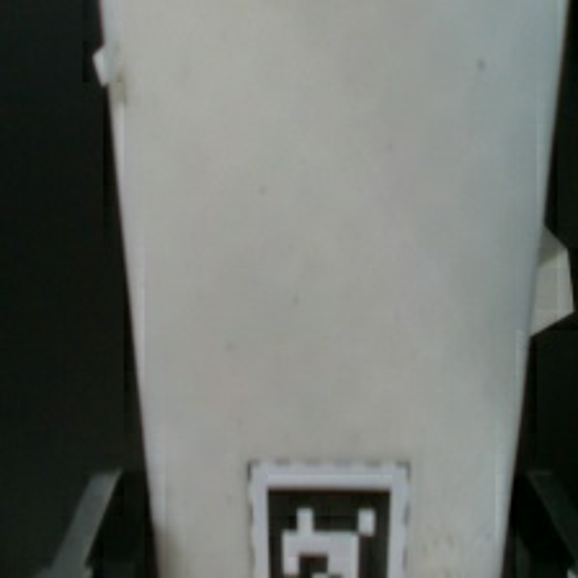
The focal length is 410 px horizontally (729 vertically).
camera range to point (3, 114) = 0.215 meters.
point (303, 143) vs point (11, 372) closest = Point (303, 143).
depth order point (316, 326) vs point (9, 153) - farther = Point (9, 153).
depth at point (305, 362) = 0.059 meters.
